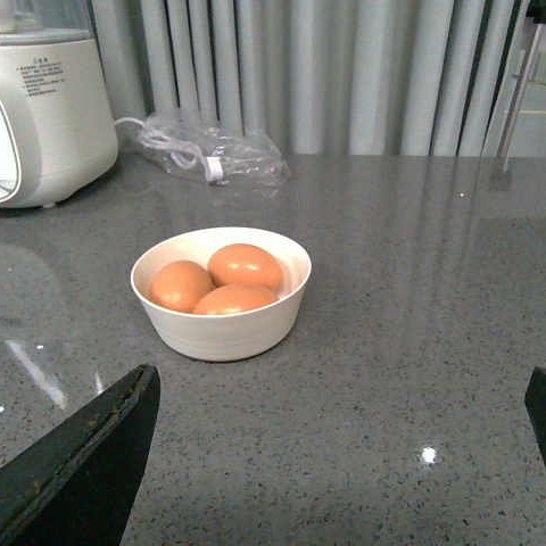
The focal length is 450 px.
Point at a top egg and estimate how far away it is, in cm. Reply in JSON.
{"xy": [241, 262], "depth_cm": 32.7}
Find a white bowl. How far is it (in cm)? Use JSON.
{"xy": [223, 338], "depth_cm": 27.0}
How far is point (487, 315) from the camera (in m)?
0.340
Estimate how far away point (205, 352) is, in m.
0.280
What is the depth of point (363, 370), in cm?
28.7
